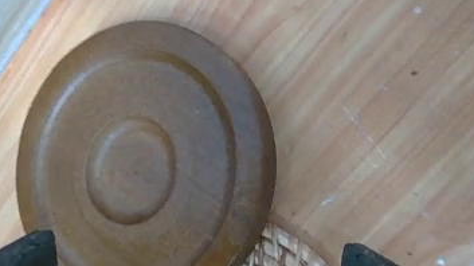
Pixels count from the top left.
The straight-line distance between the gripper tips and the smooth dark brown round coaster @ (147, 160) is 2.2 inches.
